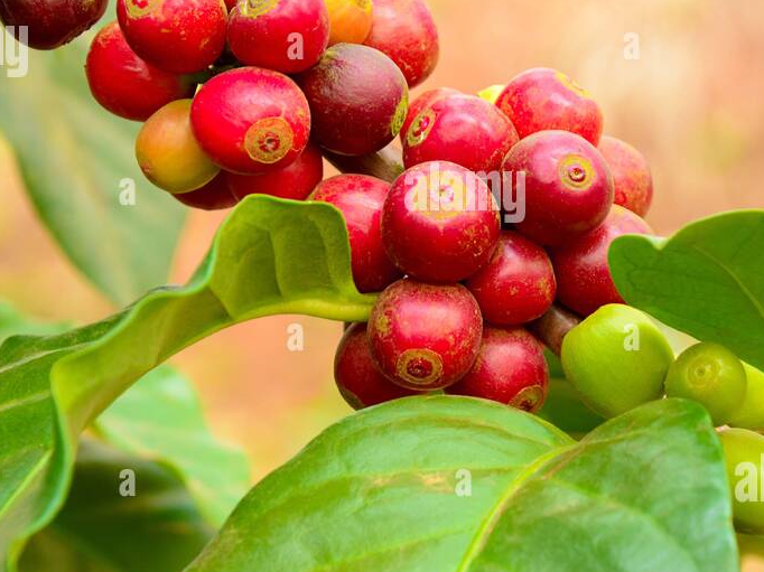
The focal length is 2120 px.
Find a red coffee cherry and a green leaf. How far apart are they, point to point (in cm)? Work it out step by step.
Red coffee cherry: at (440, 222), depth ≈ 24.5 cm
Green leaf: at (466, 553), depth ≈ 23.0 cm
Offset across the image ≈ 3.6 cm
Depth offset = 24.5 − 23.0 = 1.5 cm
Total distance = √(offset across the image² + depth offset²) = √(3.6² + 1.5²) = 3.9 cm
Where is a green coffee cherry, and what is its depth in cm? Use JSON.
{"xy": [616, 358], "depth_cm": 25.0}
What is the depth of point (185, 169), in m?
0.26
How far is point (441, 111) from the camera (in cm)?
25.9
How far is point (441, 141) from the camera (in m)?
0.26
